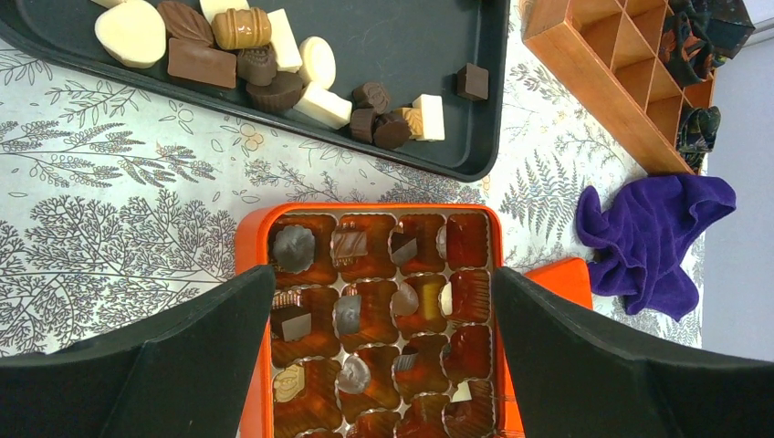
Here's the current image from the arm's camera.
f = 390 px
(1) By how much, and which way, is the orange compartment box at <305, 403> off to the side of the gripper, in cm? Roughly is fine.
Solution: left by 5 cm
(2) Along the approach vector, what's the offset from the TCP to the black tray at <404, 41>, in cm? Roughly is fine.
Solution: approximately 24 cm
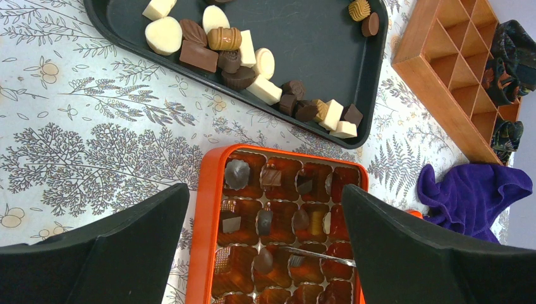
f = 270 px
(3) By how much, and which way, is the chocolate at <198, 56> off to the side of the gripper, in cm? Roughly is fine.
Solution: left by 7 cm
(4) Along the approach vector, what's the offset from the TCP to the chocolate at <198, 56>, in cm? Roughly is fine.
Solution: approximately 16 cm
